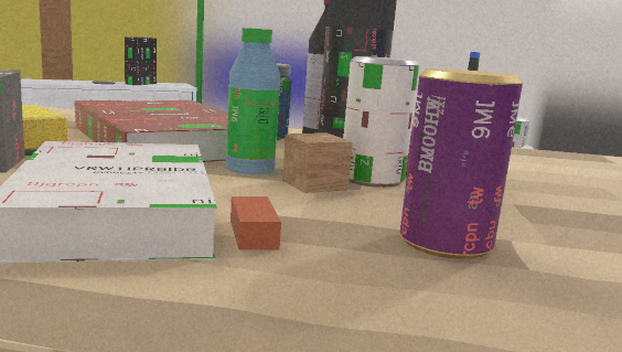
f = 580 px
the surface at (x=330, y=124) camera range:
26.0 inches
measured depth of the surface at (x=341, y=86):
25.4 inches
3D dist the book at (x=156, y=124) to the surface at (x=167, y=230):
11.9 inches
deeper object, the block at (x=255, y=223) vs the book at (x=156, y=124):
the book
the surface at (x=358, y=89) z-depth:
21.8 inches
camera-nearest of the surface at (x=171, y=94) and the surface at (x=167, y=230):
the surface at (x=167, y=230)
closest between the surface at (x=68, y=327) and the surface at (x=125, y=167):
the surface at (x=68, y=327)
